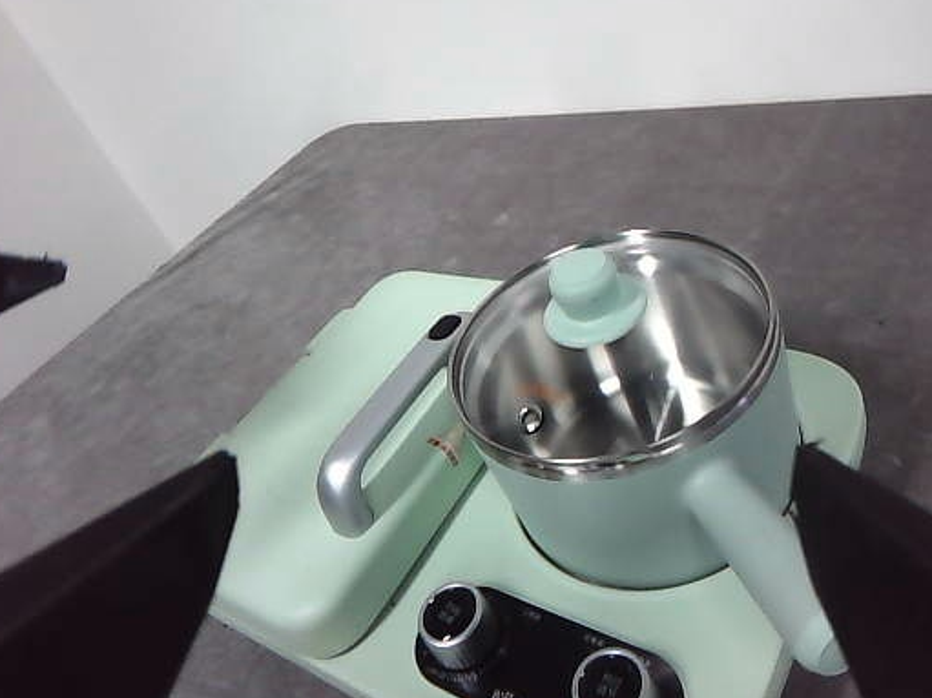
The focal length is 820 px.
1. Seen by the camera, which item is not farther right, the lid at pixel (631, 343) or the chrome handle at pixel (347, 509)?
The chrome handle.
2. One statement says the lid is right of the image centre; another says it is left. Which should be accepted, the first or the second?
The first.
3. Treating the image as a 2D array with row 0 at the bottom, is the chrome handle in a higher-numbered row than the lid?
No.
